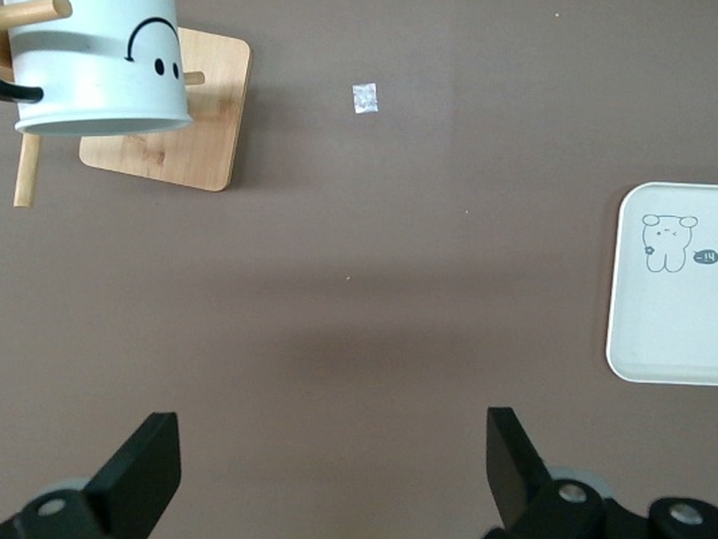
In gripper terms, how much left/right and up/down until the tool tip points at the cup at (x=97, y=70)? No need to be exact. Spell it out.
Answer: Left: thirteen centimetres, then up: thirteen centimetres.
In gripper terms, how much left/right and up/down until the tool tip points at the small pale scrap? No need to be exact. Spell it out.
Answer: Right: one centimetre, then up: seventeen centimetres.
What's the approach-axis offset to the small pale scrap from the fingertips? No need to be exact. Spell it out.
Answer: Forty centimetres.
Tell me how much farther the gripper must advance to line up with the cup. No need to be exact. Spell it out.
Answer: Twelve centimetres.
